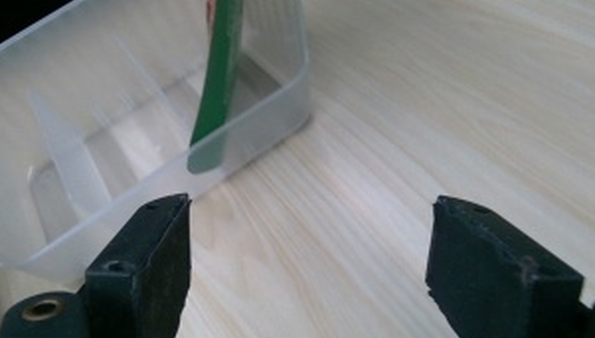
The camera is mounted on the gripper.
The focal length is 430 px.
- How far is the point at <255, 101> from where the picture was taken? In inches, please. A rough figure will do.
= 13
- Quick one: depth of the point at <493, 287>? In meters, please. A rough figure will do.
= 0.08
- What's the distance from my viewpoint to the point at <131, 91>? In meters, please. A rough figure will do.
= 0.35
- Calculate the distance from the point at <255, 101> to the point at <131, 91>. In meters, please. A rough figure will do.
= 0.11
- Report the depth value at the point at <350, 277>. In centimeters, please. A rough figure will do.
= 24
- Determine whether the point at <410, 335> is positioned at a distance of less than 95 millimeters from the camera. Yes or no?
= no
